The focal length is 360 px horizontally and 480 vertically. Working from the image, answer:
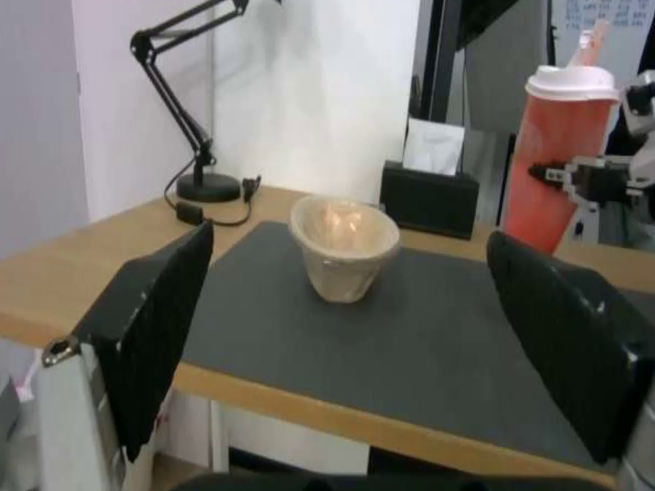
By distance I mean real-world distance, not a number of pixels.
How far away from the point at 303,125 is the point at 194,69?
0.315 meters

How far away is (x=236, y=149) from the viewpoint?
981 mm

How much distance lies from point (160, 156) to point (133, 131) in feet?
0.314

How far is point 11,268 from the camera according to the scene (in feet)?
1.522

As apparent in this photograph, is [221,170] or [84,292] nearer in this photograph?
[84,292]

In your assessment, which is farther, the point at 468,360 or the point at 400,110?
the point at 400,110

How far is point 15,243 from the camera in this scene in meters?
0.870

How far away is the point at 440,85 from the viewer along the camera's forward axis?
81.2cm

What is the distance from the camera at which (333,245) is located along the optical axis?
55.6 cm

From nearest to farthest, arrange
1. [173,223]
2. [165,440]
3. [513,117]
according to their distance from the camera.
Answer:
[173,223]
[165,440]
[513,117]

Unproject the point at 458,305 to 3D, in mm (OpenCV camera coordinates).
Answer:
(181, 62, 495)

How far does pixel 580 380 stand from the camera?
9.1cm

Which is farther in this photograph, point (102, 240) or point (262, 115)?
point (262, 115)

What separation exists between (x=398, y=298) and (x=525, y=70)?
63.26 inches

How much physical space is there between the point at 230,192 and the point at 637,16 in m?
2.693

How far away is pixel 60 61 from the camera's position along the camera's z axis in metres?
0.923

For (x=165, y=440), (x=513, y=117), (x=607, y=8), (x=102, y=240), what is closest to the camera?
(x=102, y=240)

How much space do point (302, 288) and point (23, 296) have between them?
1.122 ft

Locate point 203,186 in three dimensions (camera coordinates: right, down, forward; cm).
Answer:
(-28.3, -10.0, 80.0)

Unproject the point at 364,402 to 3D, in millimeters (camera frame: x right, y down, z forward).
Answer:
(34, 109, 331)

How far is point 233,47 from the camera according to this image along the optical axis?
0.934 metres

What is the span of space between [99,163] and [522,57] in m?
1.787

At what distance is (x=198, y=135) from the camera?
0.812m
